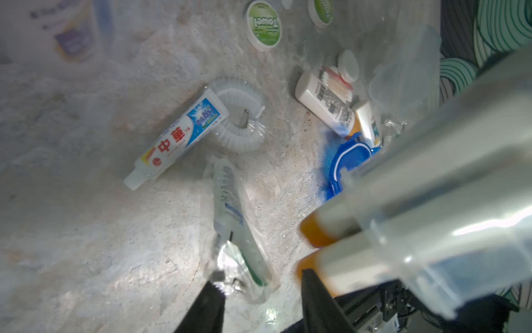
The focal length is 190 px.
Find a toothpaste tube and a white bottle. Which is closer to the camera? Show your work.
Toothpaste tube: pixel (207, 111), depth ~ 18.2 cm
White bottle: pixel (314, 95), depth ~ 23.1 cm
Compare the depths: 18.2 < 23.1
Closer: toothpaste tube
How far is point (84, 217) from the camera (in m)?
0.143
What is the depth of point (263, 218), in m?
0.224
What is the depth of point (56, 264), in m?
0.137
